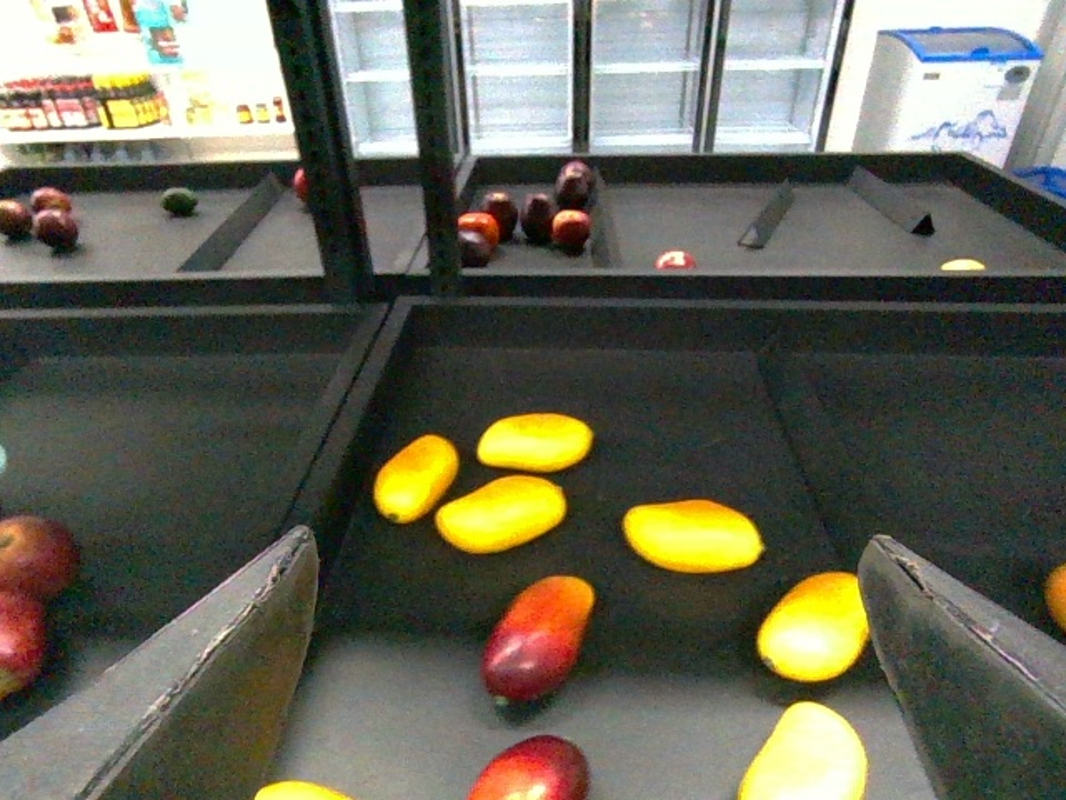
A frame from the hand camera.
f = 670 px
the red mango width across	65 millimeters
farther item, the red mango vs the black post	the black post
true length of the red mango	117 millimeters
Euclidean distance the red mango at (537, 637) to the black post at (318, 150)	649 millimeters
